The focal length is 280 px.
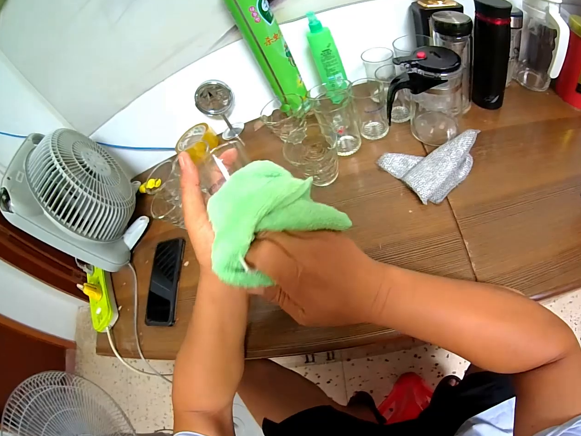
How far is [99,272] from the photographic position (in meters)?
0.535

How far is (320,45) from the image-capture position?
16.85 inches

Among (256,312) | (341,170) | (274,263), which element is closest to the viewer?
(274,263)

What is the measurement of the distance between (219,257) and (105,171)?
1.471 ft

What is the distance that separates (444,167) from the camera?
0.359 meters

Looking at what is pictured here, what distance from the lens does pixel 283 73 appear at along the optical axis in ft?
1.553

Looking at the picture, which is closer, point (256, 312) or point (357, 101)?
point (256, 312)

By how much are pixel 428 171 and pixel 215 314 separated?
33.6 centimetres

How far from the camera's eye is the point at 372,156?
0.458 m

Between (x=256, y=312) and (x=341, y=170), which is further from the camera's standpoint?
(x=341, y=170)

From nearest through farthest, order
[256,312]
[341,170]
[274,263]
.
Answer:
[274,263], [256,312], [341,170]

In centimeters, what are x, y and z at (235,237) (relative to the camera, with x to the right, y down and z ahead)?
(-4.4, 1.5, 22.1)

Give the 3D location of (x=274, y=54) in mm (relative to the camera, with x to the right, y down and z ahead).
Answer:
(-35, -286, 437)

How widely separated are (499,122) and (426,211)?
9.83 inches

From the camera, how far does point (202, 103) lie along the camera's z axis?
70.8 cm

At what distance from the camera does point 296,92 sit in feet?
1.669

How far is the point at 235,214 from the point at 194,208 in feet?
0.197

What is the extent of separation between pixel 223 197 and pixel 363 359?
1021mm

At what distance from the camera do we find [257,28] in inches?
15.26

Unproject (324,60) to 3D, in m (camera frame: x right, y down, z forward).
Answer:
(0.055, -0.284, 0.451)

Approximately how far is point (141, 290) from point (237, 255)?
37.7 centimetres

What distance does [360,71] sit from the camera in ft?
1.715
